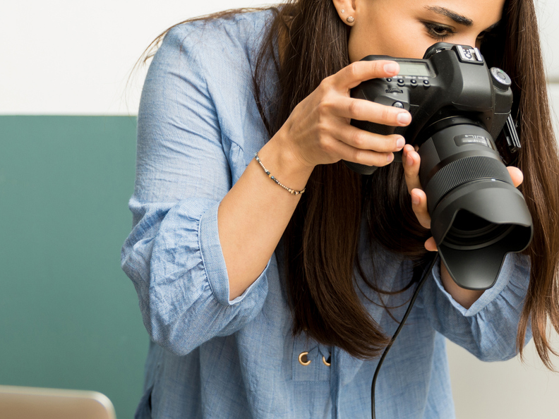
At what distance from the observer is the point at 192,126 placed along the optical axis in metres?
1.13

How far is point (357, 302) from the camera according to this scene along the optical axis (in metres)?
1.14

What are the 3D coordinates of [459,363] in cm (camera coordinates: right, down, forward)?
(45, 39, 289)

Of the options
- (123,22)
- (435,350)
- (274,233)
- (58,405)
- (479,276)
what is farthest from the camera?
(123,22)

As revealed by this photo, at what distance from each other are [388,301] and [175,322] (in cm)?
26

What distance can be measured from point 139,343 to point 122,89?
1.22 feet

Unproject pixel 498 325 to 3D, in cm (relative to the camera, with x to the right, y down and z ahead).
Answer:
(22, 12, 115)

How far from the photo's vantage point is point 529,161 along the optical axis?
3.75 ft

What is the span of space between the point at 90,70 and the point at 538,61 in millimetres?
773

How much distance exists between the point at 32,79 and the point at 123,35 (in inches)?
5.7

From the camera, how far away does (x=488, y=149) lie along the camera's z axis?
835 mm

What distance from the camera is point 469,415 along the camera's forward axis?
2.91 m

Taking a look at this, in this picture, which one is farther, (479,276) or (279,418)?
(279,418)

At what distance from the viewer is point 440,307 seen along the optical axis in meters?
1.17

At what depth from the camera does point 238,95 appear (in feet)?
3.86

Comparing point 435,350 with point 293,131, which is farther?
point 435,350

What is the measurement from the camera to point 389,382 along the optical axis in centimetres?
120

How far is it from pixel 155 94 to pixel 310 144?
0.80ft

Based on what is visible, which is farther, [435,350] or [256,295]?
[435,350]

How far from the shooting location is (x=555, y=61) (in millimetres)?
2822

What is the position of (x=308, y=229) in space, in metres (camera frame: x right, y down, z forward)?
(0.03, 0.02, 1.13)

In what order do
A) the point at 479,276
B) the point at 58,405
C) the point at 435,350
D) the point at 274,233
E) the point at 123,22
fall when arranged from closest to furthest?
the point at 58,405 → the point at 479,276 → the point at 274,233 → the point at 435,350 → the point at 123,22

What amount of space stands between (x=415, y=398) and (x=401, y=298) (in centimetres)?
11
